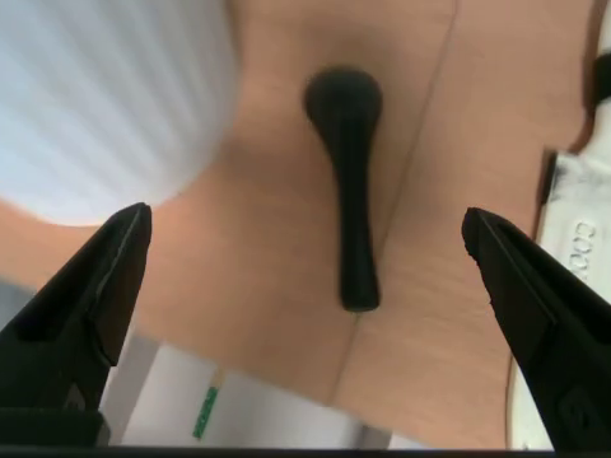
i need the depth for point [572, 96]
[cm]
26.6
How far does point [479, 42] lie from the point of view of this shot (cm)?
27.6
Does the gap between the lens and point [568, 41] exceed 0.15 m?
Yes
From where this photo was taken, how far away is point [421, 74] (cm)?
26.4
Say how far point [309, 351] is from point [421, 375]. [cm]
5.7
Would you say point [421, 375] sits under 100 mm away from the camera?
No
